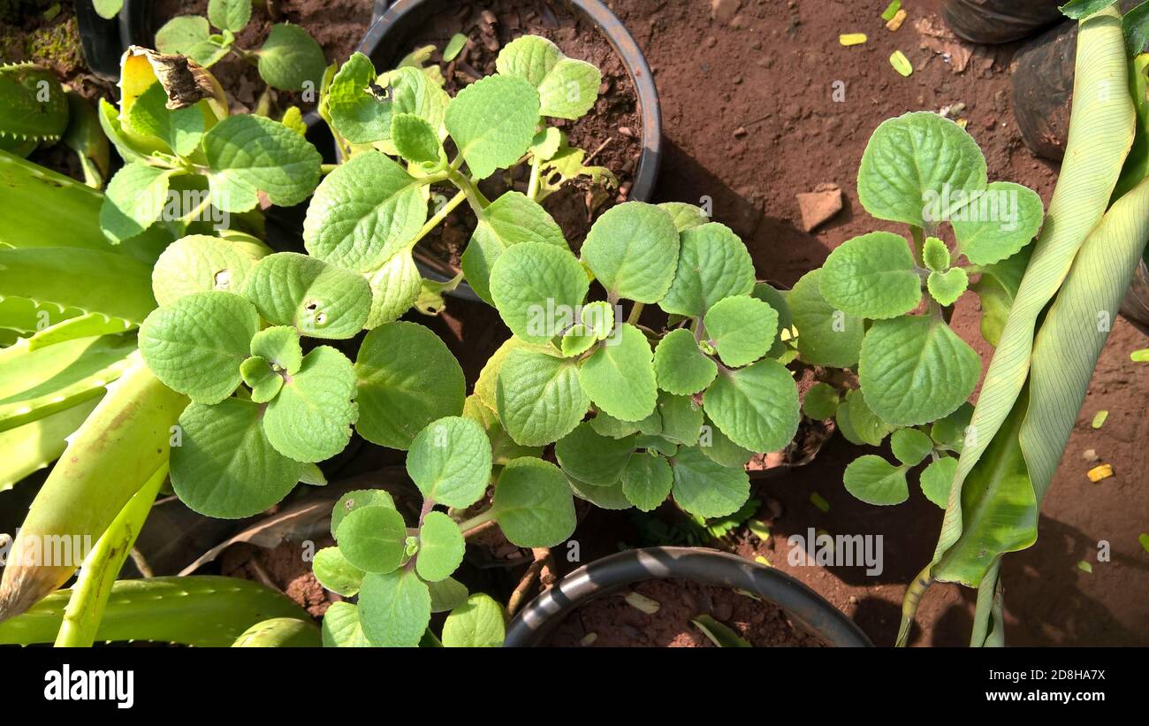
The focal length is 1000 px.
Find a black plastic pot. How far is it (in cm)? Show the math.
Pixel: (694, 571)
Edge pixels: (539, 595), (863, 633)
Apparent size = √((863 − 539)² + (633 − 595)²) = 326 px
Actual size ≈ 24.7 cm
Depth = focal length × actual size ÷ apparent size = 1000 × 24.7 ÷ 326 = 75.8 cm
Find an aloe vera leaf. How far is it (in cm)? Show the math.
Pixel: (106, 568)
Edge pixels: (64, 645), (165, 462)
Apparent size = √((165 − 64)² + (645 − 462)²) = 209 px
Actual size ≈ 12.7 cm
Depth = focal length × actual size ÷ apparent size = 1000 × 12.7 ÷ 209 = 60.8 cm
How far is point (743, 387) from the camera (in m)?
0.578
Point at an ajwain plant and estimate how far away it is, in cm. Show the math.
Pixel: (912, 302)
Edge pixels: (871, 502), (950, 123)
Apparent size = √((950 − 871)² + (502 − 123)²) = 387 px
Actual size ≈ 22.3 cm
Depth = focal length × actual size ÷ apparent size = 1000 × 22.3 ÷ 387 = 57.6 cm
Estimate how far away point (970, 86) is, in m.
0.938
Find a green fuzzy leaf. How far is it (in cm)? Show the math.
Pixel: (229, 462)
Edge pixels: (179, 417), (276, 503)
Apparent size = √((276 − 179)² + (503 − 417)²) = 130 px
Actual size ≈ 7.5 cm
Depth = focal length × actual size ÷ apparent size = 1000 × 7.5 ÷ 130 = 57.7 cm
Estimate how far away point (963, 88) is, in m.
0.938
